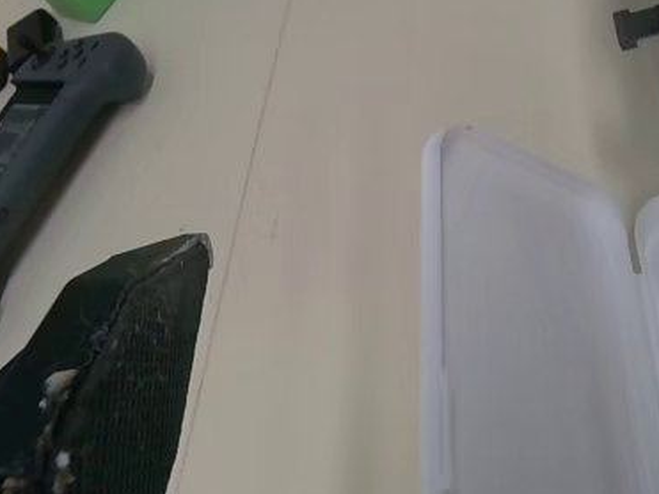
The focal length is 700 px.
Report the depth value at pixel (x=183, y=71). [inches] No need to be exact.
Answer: About 18 inches.
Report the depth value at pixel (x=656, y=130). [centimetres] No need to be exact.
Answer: About 27 centimetres.
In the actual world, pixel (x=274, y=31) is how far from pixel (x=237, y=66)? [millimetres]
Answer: About 32 millimetres.
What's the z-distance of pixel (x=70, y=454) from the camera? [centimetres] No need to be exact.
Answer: About 6 centimetres.
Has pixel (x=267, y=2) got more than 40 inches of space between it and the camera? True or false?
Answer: False.
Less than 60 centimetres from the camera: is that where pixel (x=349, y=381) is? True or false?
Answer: True.
